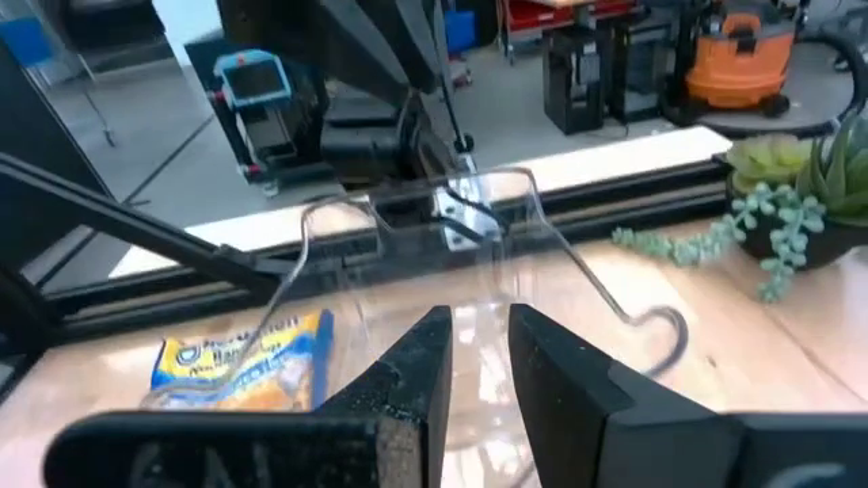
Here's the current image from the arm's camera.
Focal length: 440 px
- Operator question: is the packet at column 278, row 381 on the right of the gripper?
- no
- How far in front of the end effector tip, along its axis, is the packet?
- 0.149 metres
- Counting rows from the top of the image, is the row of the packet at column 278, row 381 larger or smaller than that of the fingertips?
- larger
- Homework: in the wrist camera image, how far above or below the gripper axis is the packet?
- down by 0.134 metres
